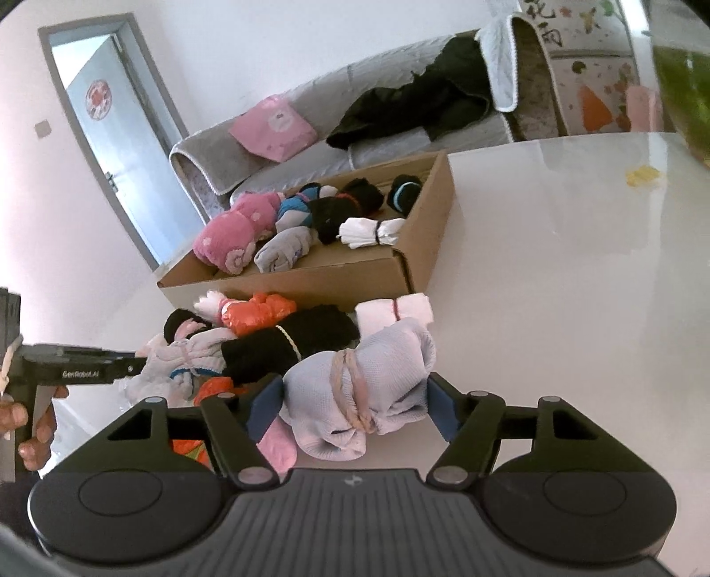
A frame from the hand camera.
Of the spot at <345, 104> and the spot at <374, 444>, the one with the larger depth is the spot at <345, 104>.
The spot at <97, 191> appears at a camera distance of 1.226 m.
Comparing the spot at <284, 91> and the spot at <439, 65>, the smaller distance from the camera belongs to the spot at <439, 65>.
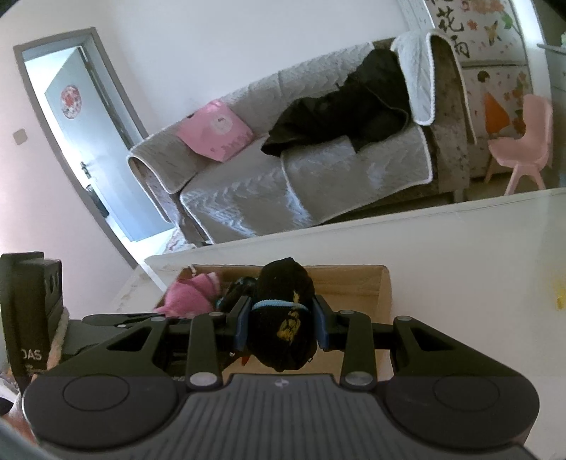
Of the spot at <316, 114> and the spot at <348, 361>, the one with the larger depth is the spot at <316, 114>.
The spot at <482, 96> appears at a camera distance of 0.770 m.
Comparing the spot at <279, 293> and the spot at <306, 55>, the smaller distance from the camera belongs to the spot at <279, 293>.
